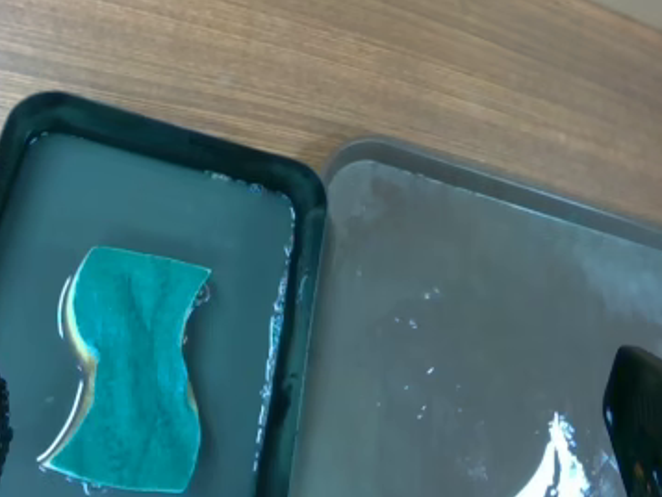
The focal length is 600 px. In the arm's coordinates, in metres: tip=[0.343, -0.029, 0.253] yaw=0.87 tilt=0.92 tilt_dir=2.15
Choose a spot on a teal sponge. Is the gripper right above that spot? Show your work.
Teal sponge: at (138, 371)
Going straight down, the gripper lands at: (139, 412)
Gap right in the picture ≈ -0.003 m
Gap up in the picture ≈ 0.019 m
Picture right, in the arm's axes = (cos(yaw), sin(yaw)) = (cos(0.87), sin(0.87)) = (0.645, 0.764)
Picture up, in the arm's axes = (-sin(yaw), cos(yaw)) = (-0.764, 0.645)
Move = gap right * picture right + gap up * picture up = -0.003 * (0.645, 0.764) + 0.019 * (-0.764, 0.645) = (-0.016, 0.010) m
Target = tip + move = (0.343, -0.029) + (-0.016, 0.010) = (0.327, -0.019) m
Length of the move = sqrt((-0.016)^2 + 0.010^2) = 0.019 m
Lined up (within 0.02 m)? 0.019 < 0.02, so yes
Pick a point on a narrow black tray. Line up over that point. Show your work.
Narrow black tray: at (28, 140)
Going straight down, the gripper lands at: (139, 412)
Gap right in the picture ≈ -0.077 m
Gap up in the picture ≈ 0.147 m
Picture right, in the arm's axes = (cos(yaw), sin(yaw)) = (cos(0.87), sin(0.87)) = (0.645, 0.764)
Picture up, in the arm's axes = (-sin(yaw), cos(yaw)) = (-0.764, 0.645)
Move = gap right * picture right + gap up * picture up = -0.077 * (0.645, 0.764) + 0.147 * (-0.764, 0.645) = (-0.162, 0.036) m
Target = tip + move = (0.343, -0.029) + (-0.162, 0.036) = (0.181, 0.007) m
Length of the move = sqrt((-0.162)^2 + 0.036^2) = 0.166 m
Lined up before moving (within 0.02 m)? 0.166 >= 0.02, so no
